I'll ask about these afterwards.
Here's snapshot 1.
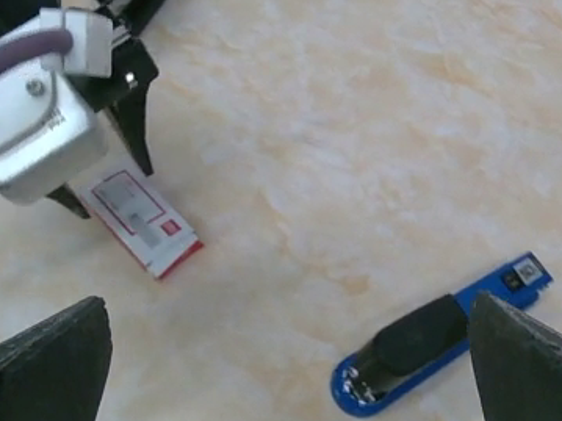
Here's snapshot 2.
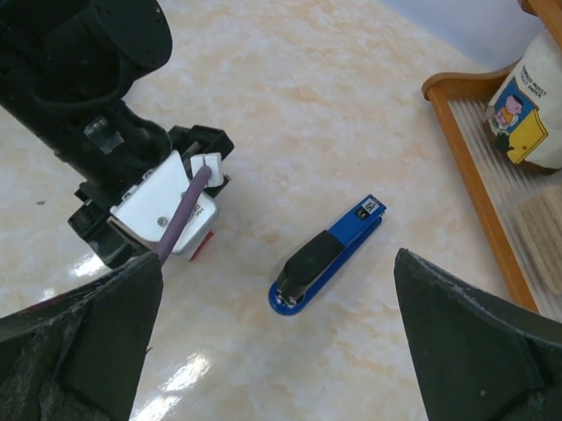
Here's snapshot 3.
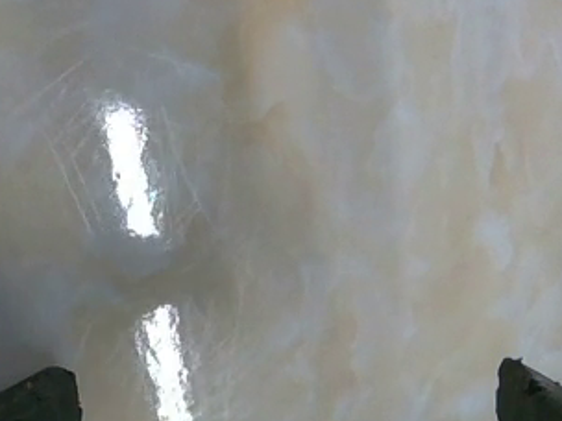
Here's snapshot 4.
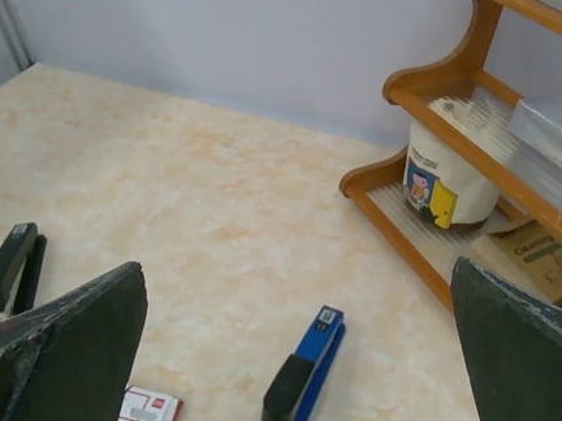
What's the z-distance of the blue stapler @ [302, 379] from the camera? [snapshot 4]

It's 0.448 metres away.

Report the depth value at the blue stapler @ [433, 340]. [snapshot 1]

About 0.312 metres.

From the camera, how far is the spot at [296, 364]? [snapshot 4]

0.462 metres, roughly.

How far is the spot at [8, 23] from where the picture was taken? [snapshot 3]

The camera is 0.134 metres from the spot at [8, 23].

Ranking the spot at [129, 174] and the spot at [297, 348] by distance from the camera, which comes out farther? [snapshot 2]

The more distant is the spot at [297, 348].

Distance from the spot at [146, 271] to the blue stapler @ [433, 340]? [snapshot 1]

0.180 metres or so.

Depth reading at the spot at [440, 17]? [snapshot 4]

The camera is 0.637 metres from the spot at [440, 17].

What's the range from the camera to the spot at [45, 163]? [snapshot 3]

The depth is 0.141 metres.

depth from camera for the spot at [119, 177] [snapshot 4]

0.749 metres from the camera.

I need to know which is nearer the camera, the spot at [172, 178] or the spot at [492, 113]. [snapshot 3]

Should be the spot at [172, 178].

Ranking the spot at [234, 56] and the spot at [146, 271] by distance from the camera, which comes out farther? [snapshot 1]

The spot at [234, 56].

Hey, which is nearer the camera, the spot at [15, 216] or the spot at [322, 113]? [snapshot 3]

The spot at [15, 216] is in front.

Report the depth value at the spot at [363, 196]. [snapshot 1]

Around 0.426 metres.

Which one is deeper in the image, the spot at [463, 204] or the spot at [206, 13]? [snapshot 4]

Farther: the spot at [206, 13]

